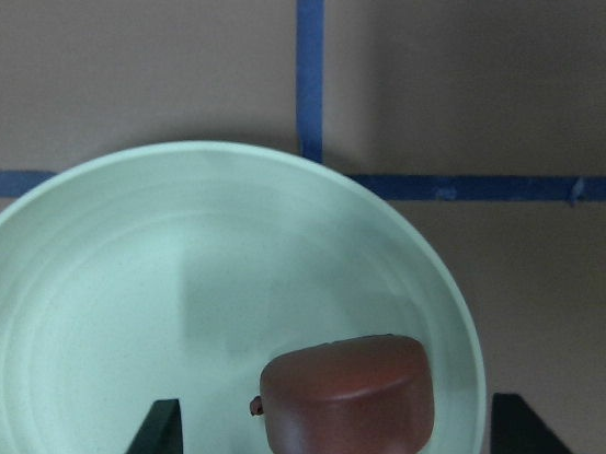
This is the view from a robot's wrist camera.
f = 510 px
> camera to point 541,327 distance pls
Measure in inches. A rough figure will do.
Somewhere near 8 inches.
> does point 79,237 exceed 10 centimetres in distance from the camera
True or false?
true
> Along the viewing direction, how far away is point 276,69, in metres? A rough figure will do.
0.19 metres.
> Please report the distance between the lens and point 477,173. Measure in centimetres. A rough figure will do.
Close to 20 centimetres.
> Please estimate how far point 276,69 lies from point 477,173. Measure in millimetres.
Around 86 millimetres.
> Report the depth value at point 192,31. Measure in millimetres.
Close to 181 millimetres.
